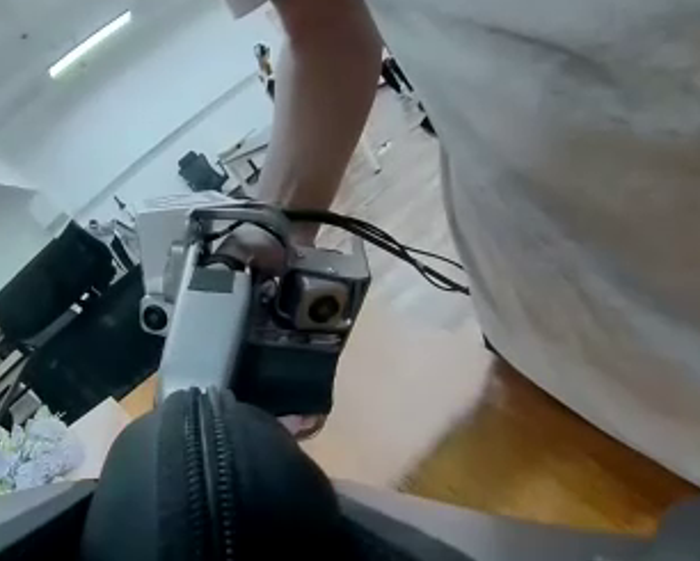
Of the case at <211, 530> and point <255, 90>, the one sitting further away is point <255, 90>.
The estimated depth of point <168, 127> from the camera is 3.83 m.
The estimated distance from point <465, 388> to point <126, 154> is 4.63 m.
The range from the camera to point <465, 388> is 0.31 m.
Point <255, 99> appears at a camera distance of 4.34 m.
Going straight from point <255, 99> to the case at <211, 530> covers 5.08 m.
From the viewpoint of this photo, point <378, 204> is 2.64 m away.
